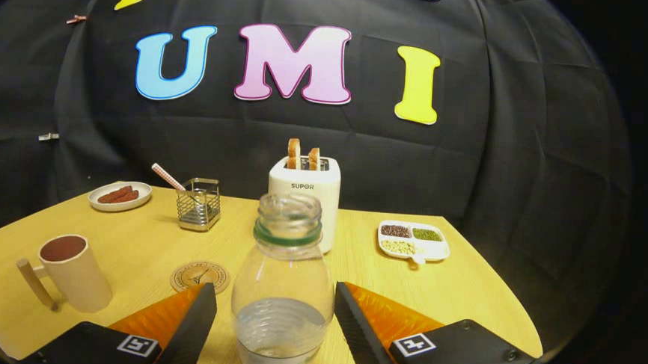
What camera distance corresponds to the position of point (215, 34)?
0.61m

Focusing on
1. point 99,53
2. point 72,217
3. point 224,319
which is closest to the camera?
point 224,319

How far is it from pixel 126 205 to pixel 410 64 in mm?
963

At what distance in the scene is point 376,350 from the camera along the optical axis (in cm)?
7.3

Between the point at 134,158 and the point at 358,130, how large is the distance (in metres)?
0.83

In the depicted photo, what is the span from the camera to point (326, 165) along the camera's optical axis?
47.5cm

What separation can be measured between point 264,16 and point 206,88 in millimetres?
346

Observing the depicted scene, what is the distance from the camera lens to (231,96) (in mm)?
681

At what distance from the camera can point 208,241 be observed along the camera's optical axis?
410 millimetres

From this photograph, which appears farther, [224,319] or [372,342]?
[224,319]

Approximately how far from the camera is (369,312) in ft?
0.35

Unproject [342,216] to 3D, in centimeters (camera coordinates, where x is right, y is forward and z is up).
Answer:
(4.8, 61.8, -9.9)

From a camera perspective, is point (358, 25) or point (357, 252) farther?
point (358, 25)

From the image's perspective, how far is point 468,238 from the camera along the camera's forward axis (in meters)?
0.79

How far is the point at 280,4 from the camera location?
0.60 meters

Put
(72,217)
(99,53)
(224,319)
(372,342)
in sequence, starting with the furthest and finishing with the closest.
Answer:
(99,53) > (72,217) > (224,319) > (372,342)

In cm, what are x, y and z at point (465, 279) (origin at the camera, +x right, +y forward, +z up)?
(26.8, 36.0, -19.5)

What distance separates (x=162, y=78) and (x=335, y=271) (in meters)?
0.86

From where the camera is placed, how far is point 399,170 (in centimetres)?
76.2

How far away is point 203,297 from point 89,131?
3.839 ft

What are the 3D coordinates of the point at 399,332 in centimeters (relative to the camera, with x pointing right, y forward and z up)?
(3.7, 8.5, -7.4)

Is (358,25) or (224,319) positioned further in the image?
(358,25)

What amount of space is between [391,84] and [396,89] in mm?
24
